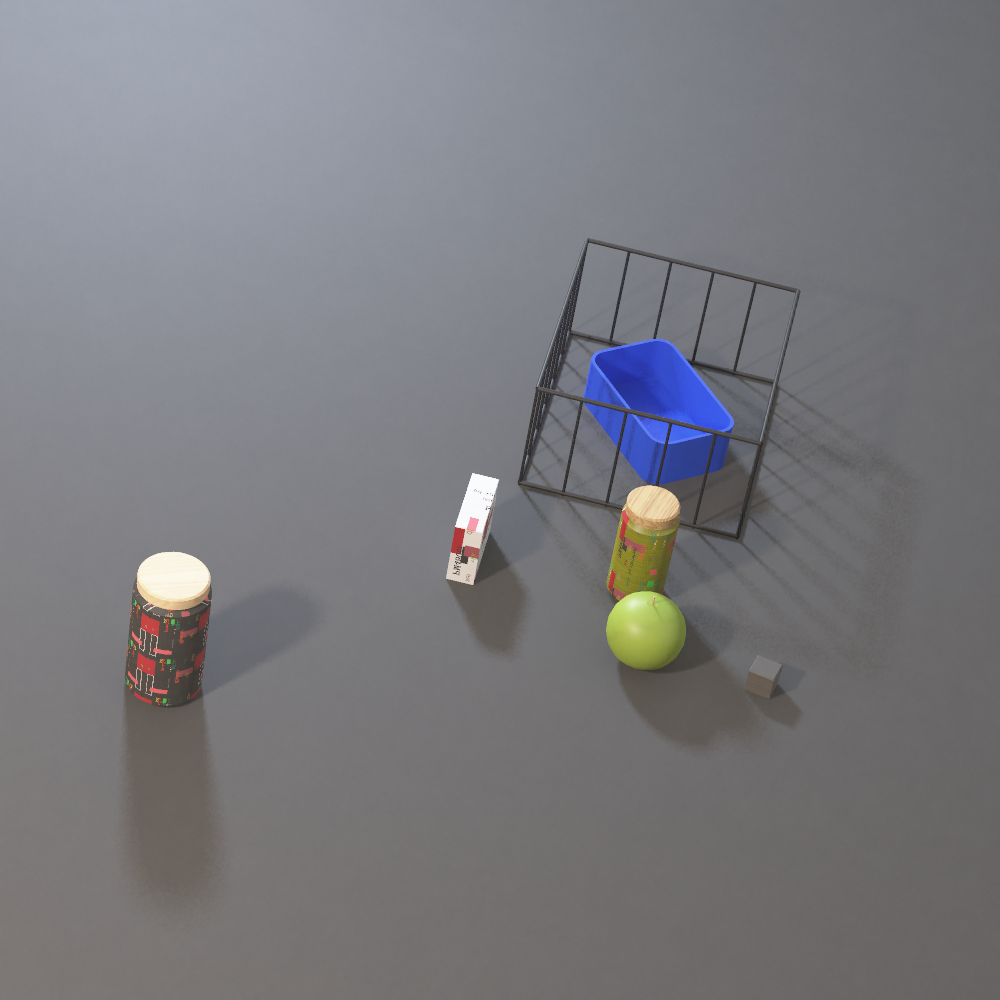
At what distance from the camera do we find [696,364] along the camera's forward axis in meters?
3.862

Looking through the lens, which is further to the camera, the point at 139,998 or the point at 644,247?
the point at 644,247

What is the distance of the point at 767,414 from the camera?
3594 mm

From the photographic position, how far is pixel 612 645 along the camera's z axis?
11.311 feet

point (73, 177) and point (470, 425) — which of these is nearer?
point (470, 425)

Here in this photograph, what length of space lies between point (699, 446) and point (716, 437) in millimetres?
120

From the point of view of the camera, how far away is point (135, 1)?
13.980 ft

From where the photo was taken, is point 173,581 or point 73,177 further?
point 73,177

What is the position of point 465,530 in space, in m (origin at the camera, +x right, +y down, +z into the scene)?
(-0.036, 0.032, 3.487)

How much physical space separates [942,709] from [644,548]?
35.1 centimetres

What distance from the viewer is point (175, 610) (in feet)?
10.669

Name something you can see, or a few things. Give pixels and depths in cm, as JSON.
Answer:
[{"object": "bin", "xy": [662, 393], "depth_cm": 381.4}, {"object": "jar", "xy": [644, 542], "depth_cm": 347.8}]

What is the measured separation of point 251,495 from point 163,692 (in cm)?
34.2

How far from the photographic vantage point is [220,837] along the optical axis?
3.218 metres

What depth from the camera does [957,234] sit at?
413.2cm

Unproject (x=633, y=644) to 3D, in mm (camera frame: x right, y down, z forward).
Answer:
(136, 147, 3427)

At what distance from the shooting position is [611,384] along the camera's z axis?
3724 millimetres

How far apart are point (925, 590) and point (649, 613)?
365 millimetres
